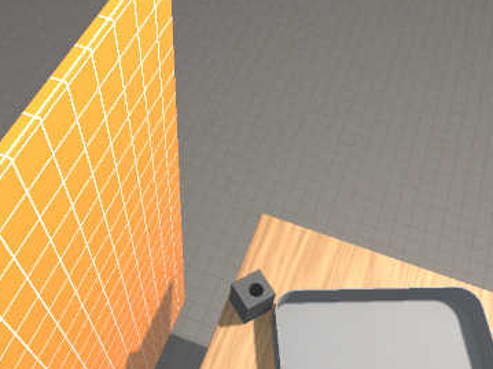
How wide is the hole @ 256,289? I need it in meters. 0.027 m
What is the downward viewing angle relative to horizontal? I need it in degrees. 56°
